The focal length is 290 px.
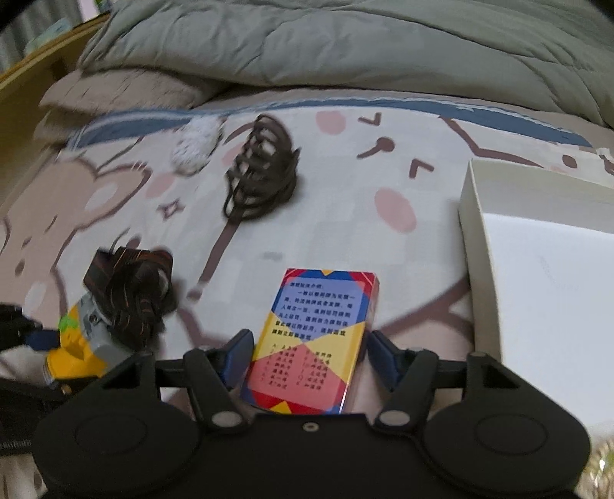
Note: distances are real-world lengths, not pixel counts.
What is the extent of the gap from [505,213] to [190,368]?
0.794 feet

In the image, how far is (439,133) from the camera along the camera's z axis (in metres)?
0.253

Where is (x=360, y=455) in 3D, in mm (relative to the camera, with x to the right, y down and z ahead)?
(9, 37, 46)

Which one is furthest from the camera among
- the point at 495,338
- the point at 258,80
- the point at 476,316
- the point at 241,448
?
the point at 258,80

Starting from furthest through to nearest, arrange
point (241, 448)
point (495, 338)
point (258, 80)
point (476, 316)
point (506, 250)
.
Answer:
point (258, 80) > point (506, 250) > point (476, 316) > point (495, 338) > point (241, 448)

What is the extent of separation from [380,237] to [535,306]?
0.126 meters

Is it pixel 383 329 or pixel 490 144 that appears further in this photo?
pixel 490 144

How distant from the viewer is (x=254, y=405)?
0.122 meters

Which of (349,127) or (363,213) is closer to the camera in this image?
(363,213)

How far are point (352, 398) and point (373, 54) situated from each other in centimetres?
47.3

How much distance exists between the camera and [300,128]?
0.281 meters

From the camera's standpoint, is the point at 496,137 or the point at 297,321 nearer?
the point at 297,321

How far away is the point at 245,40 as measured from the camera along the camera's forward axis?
369 millimetres

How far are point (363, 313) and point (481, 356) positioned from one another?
6.2 cm

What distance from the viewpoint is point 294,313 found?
5.54 inches

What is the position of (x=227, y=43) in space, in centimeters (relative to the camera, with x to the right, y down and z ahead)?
(-14.8, -38.6, 36.6)

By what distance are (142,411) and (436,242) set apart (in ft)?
0.670

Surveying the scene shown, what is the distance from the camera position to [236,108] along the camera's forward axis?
418 millimetres

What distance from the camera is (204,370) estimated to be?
0.253 ft

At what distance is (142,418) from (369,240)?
0.606 ft

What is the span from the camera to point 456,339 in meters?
0.154

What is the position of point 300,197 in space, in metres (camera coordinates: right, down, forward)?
(-0.011, -0.059, 0.241)

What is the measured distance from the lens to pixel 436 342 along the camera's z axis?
0.155m
